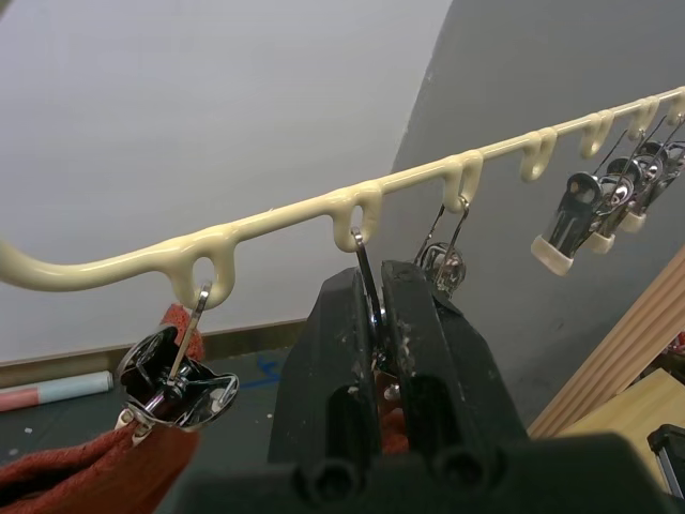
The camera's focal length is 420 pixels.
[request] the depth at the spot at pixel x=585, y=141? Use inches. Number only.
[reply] 7.1
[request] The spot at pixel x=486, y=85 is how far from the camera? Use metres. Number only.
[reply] 0.785
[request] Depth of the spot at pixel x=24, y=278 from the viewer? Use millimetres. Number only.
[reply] 78
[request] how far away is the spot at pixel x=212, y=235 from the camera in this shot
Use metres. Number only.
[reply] 0.097
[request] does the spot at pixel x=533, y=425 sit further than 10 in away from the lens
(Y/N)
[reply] Y
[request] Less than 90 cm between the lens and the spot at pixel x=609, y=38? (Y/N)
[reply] Y
